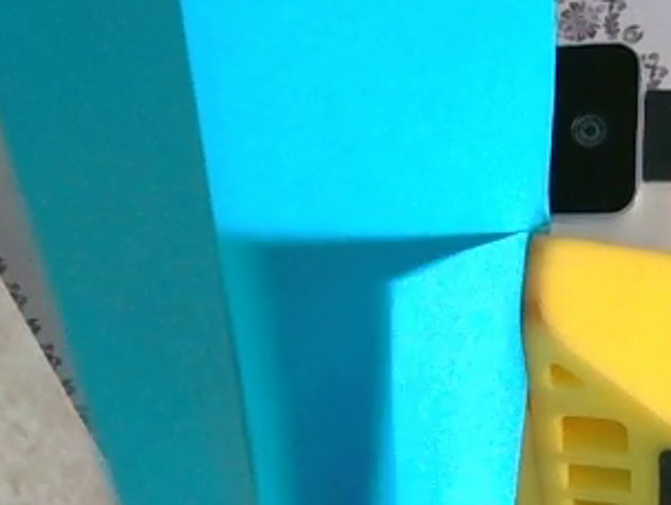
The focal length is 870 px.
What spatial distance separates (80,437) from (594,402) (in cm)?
57.1

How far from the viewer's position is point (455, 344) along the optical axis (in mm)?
100

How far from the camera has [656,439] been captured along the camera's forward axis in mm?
130

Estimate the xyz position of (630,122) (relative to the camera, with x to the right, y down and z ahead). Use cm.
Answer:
(7.1, -3.1, 20.8)

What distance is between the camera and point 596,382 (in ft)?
0.41

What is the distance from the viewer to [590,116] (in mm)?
212

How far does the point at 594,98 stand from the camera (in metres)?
0.21

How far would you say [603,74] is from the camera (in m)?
0.21

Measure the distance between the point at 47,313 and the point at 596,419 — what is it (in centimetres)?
64.2

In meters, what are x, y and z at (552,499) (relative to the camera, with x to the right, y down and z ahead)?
(0.038, 0.043, 0.147)

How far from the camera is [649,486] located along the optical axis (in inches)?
5.46

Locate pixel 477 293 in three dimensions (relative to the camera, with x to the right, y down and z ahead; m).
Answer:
(0.017, 0.005, 0.106)

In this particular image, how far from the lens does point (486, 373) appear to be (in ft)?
0.36

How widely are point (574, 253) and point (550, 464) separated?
3.8 cm

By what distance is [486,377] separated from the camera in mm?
109
